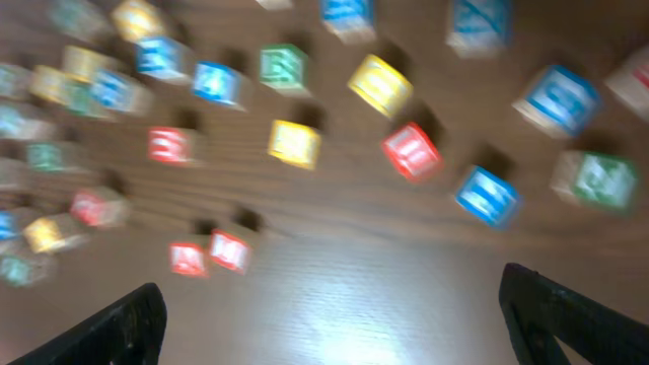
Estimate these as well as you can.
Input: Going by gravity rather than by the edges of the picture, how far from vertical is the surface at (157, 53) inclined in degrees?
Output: 87 deg.
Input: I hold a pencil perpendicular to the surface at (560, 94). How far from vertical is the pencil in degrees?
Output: 3 deg.
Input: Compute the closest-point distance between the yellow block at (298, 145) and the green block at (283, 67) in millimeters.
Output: 27 mm.
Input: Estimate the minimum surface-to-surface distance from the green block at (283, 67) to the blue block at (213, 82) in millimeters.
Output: 26 mm.
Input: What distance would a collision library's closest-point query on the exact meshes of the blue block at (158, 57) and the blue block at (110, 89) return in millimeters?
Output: 22 mm.
